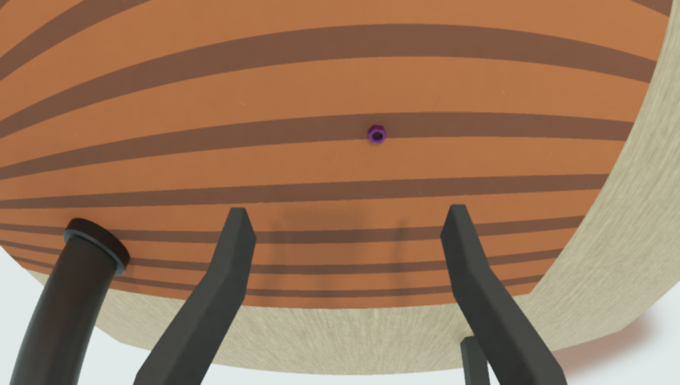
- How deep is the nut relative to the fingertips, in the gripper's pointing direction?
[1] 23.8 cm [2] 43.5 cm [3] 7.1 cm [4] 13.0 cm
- [3]
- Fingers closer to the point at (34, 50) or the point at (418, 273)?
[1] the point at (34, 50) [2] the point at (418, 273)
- [2]
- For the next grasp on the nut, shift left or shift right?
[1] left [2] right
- [2]
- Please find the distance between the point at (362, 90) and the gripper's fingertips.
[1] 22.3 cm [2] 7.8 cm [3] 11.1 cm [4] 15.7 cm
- [2]
